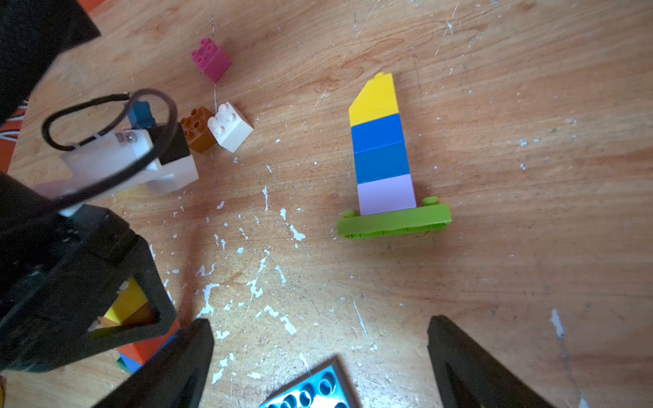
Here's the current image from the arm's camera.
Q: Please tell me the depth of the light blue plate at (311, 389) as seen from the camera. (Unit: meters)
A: approximately 0.150 m
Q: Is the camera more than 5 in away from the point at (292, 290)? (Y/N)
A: Y
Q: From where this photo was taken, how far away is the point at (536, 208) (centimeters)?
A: approximately 13.5 cm
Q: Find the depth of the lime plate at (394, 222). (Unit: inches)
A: approximately 5.2 in
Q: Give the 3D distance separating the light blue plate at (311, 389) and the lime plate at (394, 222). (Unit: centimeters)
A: approximately 11.5 cm
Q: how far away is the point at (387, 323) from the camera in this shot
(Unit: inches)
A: approximately 5.9 in
